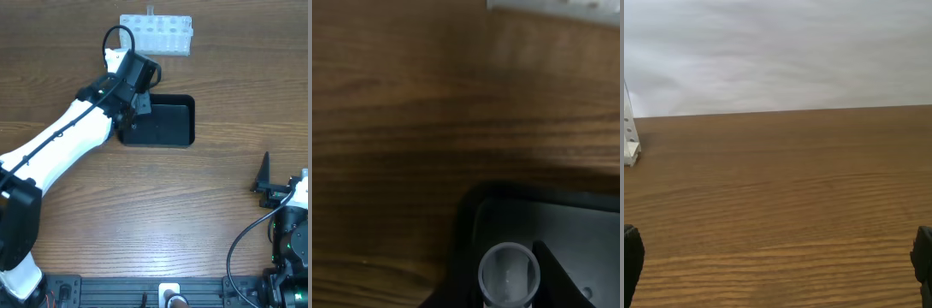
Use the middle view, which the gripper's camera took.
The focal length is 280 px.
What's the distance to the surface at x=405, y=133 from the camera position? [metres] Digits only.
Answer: 0.206
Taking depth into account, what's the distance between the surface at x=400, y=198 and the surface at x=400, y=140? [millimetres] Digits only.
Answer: 40
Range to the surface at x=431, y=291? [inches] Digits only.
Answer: 7.4
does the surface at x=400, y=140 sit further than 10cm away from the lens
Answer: Yes
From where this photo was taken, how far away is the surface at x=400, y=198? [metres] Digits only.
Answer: 0.199
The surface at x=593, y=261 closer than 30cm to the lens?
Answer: Yes
